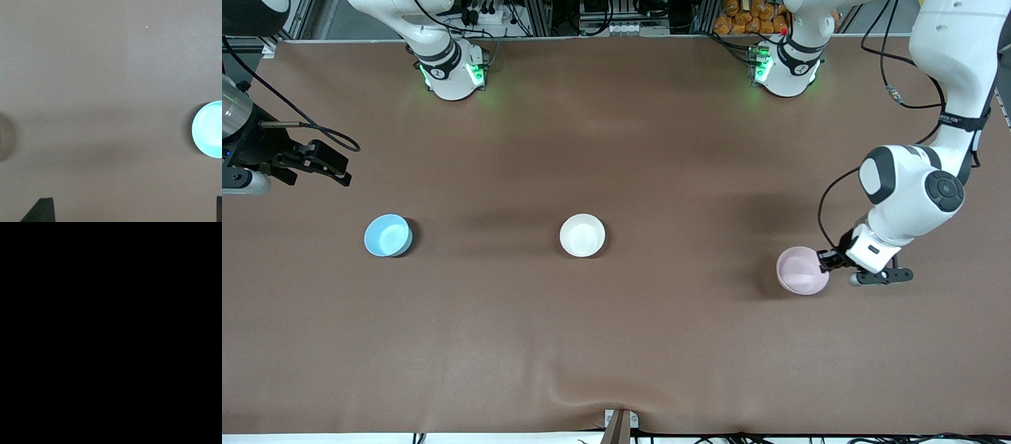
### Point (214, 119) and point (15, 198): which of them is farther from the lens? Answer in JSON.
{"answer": "point (15, 198)"}

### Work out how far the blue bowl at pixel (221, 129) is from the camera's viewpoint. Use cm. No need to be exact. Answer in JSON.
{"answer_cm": 57}

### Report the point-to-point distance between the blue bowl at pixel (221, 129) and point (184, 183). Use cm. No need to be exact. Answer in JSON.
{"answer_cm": 15}

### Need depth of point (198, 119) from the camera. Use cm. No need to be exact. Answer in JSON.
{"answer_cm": 57}

